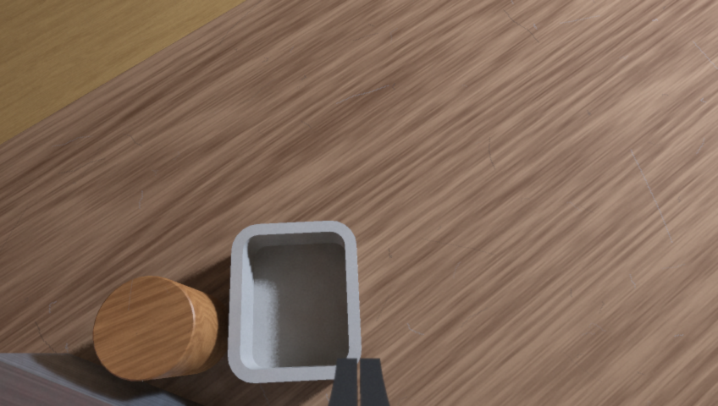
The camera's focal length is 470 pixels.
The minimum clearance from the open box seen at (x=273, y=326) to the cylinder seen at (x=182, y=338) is 0.7 centimetres.
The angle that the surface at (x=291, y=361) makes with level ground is 0°.
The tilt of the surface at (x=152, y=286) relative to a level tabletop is 0°.
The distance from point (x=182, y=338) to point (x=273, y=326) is 6.8 centimetres.
